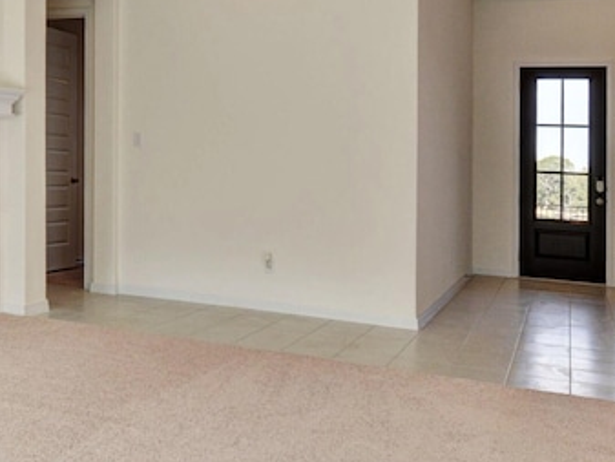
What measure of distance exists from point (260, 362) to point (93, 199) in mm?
2582

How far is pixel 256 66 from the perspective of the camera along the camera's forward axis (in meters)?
5.33

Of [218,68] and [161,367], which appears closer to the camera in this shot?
[161,367]

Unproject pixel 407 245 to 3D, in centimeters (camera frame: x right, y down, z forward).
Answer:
(65, 9, 505)

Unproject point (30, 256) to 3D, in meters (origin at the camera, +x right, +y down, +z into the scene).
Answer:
(-1.83, 0.17, 4.86)

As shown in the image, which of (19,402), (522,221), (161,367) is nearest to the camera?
(19,402)

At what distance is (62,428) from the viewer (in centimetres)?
284

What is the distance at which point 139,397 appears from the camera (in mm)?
3259

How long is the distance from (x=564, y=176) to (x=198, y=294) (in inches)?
157

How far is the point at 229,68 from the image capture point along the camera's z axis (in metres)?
5.40

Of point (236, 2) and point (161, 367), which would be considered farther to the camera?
point (236, 2)

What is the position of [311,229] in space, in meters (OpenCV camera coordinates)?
(0.02, -0.02, 5.30)

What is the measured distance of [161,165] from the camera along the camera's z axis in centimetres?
565

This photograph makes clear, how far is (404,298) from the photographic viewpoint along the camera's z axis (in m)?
5.08

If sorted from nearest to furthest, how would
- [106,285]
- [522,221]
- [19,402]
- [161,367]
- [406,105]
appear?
1. [19,402]
2. [161,367]
3. [406,105]
4. [106,285]
5. [522,221]

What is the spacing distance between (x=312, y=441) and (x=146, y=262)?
3211mm

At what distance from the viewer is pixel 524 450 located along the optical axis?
9.44ft

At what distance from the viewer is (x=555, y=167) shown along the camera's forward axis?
300 inches

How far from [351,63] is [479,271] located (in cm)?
349

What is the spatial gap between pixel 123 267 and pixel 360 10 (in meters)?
2.66

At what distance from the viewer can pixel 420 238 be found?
5.13m

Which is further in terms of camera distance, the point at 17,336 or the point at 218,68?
the point at 218,68

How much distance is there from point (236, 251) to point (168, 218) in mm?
603
